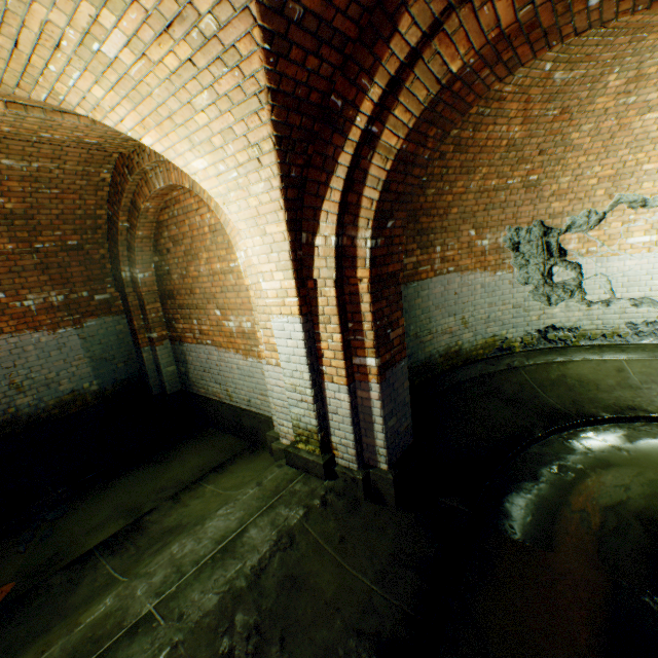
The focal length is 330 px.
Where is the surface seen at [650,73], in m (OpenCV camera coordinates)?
(3.96, -3.15, 4.05)

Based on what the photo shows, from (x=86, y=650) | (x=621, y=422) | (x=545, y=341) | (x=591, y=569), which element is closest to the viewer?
(x=86, y=650)

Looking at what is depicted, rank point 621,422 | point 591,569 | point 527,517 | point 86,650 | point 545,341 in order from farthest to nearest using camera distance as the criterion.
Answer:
point 545,341
point 621,422
point 527,517
point 591,569
point 86,650

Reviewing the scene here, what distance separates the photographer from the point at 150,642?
7.55 ft

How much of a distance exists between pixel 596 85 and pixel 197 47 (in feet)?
15.9

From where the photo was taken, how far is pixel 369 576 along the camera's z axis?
2.88 meters

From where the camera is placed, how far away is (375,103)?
2.48 meters

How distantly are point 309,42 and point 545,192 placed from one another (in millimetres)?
4828

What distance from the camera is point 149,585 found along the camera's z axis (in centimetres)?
273

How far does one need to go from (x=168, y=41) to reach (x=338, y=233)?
177 cm

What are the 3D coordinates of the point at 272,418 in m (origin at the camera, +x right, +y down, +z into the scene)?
(-0.79, 1.27, 4.66)

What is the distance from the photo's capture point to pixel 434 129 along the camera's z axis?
2.75 metres

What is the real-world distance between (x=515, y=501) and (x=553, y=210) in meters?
4.63

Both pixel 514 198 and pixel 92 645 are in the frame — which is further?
pixel 514 198

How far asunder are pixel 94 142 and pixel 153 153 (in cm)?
71

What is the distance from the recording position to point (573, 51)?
3641mm

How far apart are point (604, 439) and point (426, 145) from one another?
4.57m

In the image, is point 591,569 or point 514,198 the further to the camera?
point 514,198

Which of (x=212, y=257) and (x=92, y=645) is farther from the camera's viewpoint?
(x=212, y=257)

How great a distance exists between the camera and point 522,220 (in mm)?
5551

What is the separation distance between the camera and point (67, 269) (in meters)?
5.78

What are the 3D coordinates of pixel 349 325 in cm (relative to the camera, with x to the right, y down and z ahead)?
(21, -4, 339)

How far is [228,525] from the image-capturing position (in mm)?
3242
